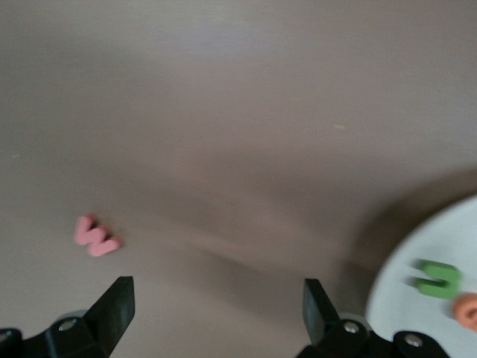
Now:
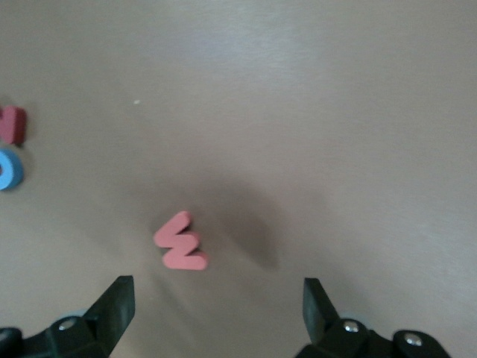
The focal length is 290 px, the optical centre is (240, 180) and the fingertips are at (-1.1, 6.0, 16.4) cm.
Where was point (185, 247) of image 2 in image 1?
[97, 238]
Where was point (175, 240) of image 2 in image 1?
[89, 236]
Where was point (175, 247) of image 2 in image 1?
[91, 240]
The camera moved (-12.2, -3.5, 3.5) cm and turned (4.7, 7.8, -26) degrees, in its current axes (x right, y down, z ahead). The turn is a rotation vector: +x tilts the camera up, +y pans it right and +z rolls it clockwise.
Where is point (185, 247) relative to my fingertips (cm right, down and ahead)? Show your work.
Same point in image 1: (97, 238)
Lens distortion: small
Corrected for the turn = (97, 238) rotated by (-4.7, -7.8, 26) degrees = (25, 183)
Parallax in x = 25 − 185 = -160 px
Pixels from centre = 25 − 240 = -215 px
Depth = (focal length × move right − pixels from centre × move ahead) ÷ parallax = (290 × (-12.2) − (-215) × 3.5) ÷ (-160) = (-3538 − (-752.5)) ÷ (-160) = -2785.5 ÷ (-160) = 17.4 cm
Right of the camera = (x − centre x) × depth ÷ focal length = (185 − 240) × 17.4 ÷ 290 = -3.3 cm
Down from the camera = (y − centre y) × depth ÷ focal length = (247 − 180) × 17.4 ÷ 290 = 4.0 cm
Offset = (right, down, depth) − fingertips = (-3.3, 4.0, 17.4) − (-1.1, 6.0, 16.4) = (-2.2, -2.0, 1.0) cm
Would the fingertips close on that exact spot? no
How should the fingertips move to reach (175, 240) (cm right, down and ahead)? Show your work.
Same point in image 1: (89, 236)
Lens distortion: small
Corrected for the turn = (89, 236) rotated by (-4.7, -7.8, 26) degrees = (18, 177)
Parallax in x = 18 − 175 = -157 px
Pixels from centre = 18 − 240 = -222 px
Depth = (focal length × move right − pixels from centre × move ahead) ÷ parallax = (290 × (-12.2) − (-222) × 3.5) ÷ (-157) = (-3538 − (-777)) ÷ (-157) = -2761 ÷ (-157) = 17.6 cm
Right of the camera = (x − centre x) × depth ÷ focal length = (175 − 240) × 17.6 ÷ 290 = -3.9 cm
Down from the camera = (y − centre y) × depth ÷ focal length = (240 − 180) × 17.6 ÷ 290 = 3.6 cm
Offset = (right, down, depth) − fingertips = (-3.9, 3.6, 17.6) − (-1.1, 6.0, 16.4) = (-2.8, -2.4, 1.2) cm
Would the fingertips close on that exact spot? no
